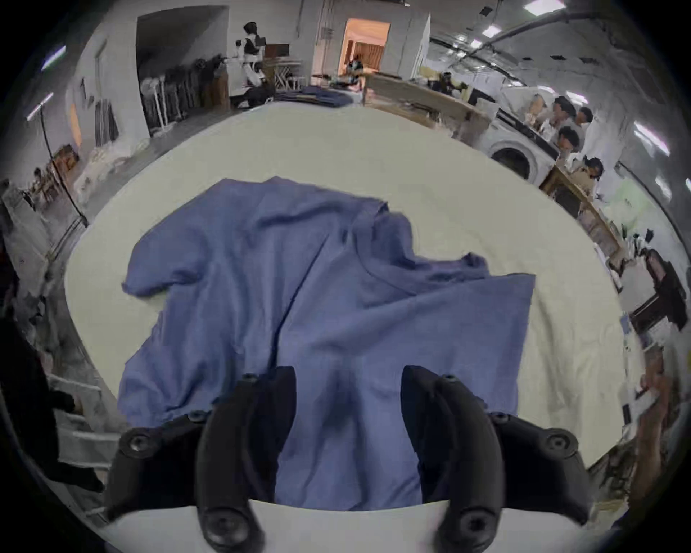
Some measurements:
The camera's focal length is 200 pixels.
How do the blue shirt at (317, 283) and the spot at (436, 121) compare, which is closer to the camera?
the blue shirt at (317, 283)
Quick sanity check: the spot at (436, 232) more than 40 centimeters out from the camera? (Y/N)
N
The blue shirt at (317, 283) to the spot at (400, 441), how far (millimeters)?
157 millimeters
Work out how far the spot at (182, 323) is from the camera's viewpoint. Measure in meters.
0.140 meters
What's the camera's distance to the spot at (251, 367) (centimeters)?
14.0 centimeters
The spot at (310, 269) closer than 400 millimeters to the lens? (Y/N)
Y
